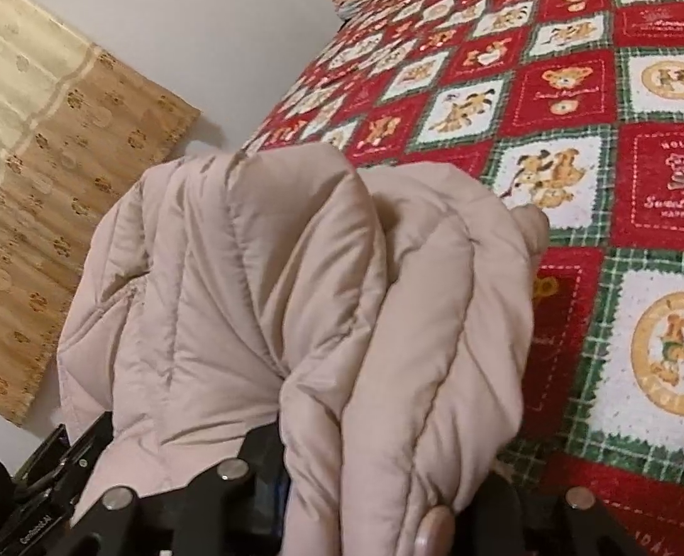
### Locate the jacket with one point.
x=293, y=280

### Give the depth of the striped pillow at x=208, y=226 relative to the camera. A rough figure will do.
I don't see the striped pillow anywhere in the frame.

